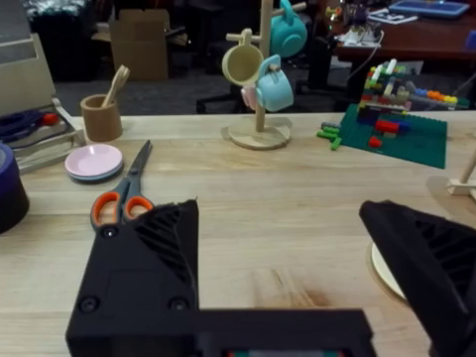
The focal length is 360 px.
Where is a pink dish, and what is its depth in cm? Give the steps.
Position in the image: (94, 160)
Endpoints: (65, 160), (121, 160)
Span in the image = 121 - 65 = 56 px
Physical span ≈ 8.0 cm
Depth = focal length · physical span / span in the image = 360 · 8.0 / 56 = 51.4 cm
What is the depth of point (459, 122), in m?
0.627
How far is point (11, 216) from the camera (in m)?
0.424
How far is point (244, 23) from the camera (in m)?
2.165
